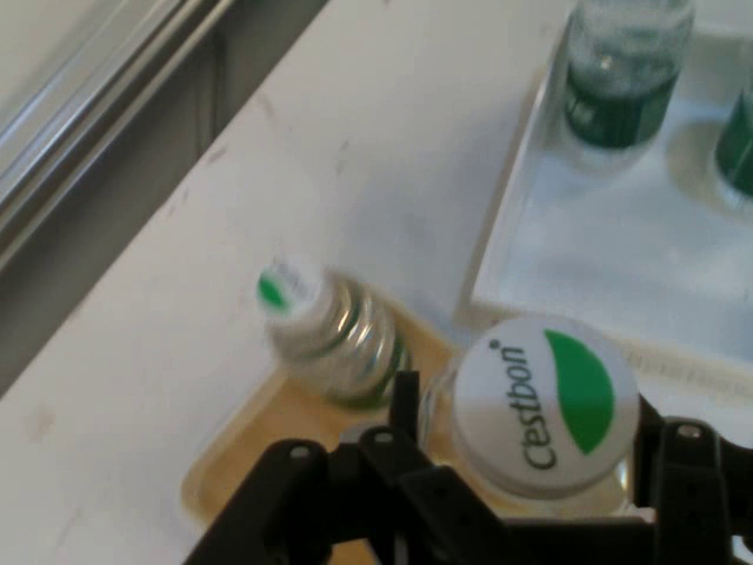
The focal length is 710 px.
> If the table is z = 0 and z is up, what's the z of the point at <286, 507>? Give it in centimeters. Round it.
33
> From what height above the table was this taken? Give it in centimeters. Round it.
45
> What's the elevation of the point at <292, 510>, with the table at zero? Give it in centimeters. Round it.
33
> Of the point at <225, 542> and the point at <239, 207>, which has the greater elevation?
point at <225, 542>
